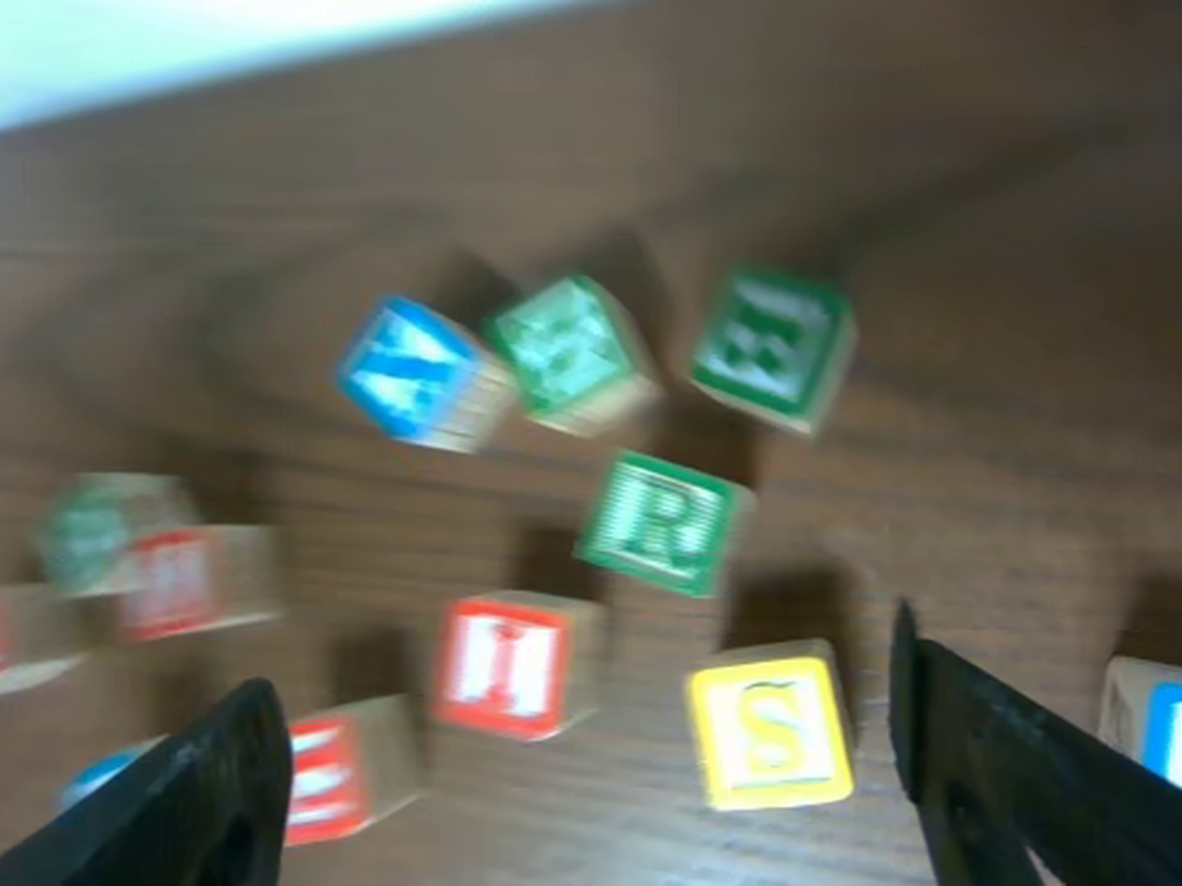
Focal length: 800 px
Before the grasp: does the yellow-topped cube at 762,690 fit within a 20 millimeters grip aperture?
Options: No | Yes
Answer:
No
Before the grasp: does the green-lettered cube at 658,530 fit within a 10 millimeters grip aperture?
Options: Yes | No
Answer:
No
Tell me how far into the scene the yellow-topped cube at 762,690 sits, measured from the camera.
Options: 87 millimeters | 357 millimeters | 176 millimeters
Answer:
176 millimeters
